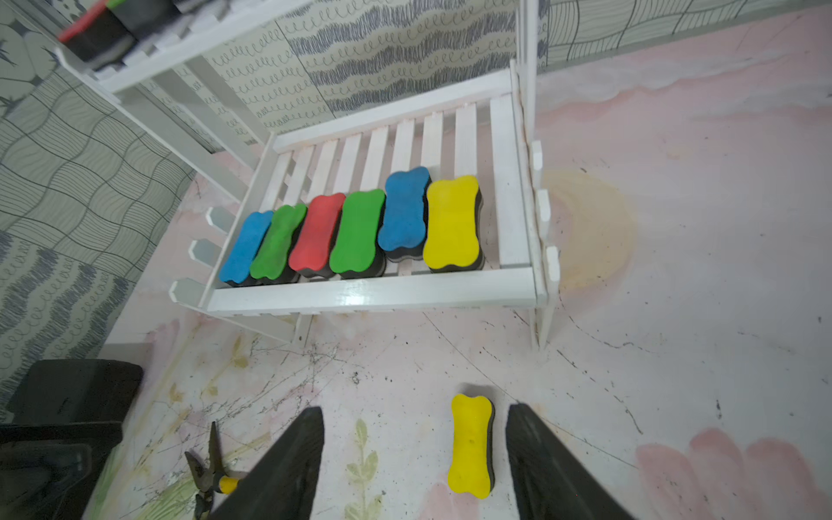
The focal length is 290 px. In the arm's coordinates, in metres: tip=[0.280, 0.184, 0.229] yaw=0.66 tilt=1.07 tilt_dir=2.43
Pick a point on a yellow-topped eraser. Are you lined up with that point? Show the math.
Yellow-topped eraser: at (472, 472)
Spot straight below the gripper: (488, 443)
Error right in the image ≈ -0.016 m
Error up in the image ≈ -0.019 m
Image right, in the arm's axes = (cos(yaw), sin(yaw)) = (cos(0.66), sin(0.66)) = (0.790, 0.613)
Image up, in the arm's axes = (-sin(yaw), cos(yaw)) = (-0.613, 0.790)
Move = error right × image right + error up × image up = -0.016 × (0.790, 0.613) + (-0.019) × (-0.613, 0.790) = (-0.001, -0.025) m
Target = tip + move = (0.280, 0.184) + (-0.001, -0.025) = (0.279, 0.159) m
Length of the move = √((-0.001)² + (-0.025)²) = 0.025 m
Lined up (within 0.02 m)? 0.025 ≥ 0.02, so no
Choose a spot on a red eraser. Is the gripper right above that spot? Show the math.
Red eraser: at (310, 253)
Spot straight below the gripper: (488, 443)
Error right in the image ≈ -0.109 m
Error up in the image ≈ 0.117 m
Image right, in the arm's axes = (cos(yaw), sin(yaw)) = (cos(0.66), sin(0.66)) = (0.790, 0.613)
Image up, in the arm's axes = (-sin(yaw), cos(yaw)) = (-0.613, 0.790)
Move = error right × image right + error up × image up = -0.109 × (0.790, 0.613) + 0.117 × (-0.613, 0.790) = (-0.158, 0.026) m
Target = tip + move = (0.280, 0.184) + (-0.158, 0.026) = (0.122, 0.210) m
Length of the move = √((-0.158)² + 0.026²) = 0.160 m
Lined up (within 0.02 m)? 0.160 ≥ 0.02, so no
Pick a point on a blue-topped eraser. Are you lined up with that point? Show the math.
Blue-topped eraser: at (255, 226)
Spot straight below the gripper: (488, 443)
Error right in the image ≈ -0.181 m
Error up in the image ≈ 0.160 m
Image right, in the arm's axes = (cos(yaw), sin(yaw)) = (cos(0.66), sin(0.66)) = (0.790, 0.613)
Image up, in the arm's axes = (-sin(yaw), cos(yaw)) = (-0.613, 0.790)
Move = error right × image right + error up × image up = -0.181 × (0.790, 0.613) + 0.160 × (-0.613, 0.790) = (-0.241, 0.015) m
Target = tip + move = (0.280, 0.184) + (-0.241, 0.015) = (0.039, 0.199) m
Length of the move = √((-0.241)² + 0.015²) = 0.241 m
Lined up (within 0.02 m)? 0.241 ≥ 0.02, so no
